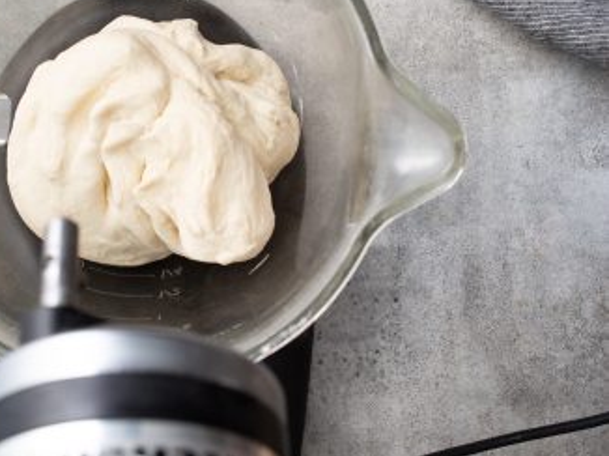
true width of the white dough = 5.4 in
spatial distance the metal trim on mixer at (120, 441) to the white dough at (154, 144) = 9.4 in
the white dough compared to the metal trim on mixer at (120, 441), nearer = The metal trim on mixer
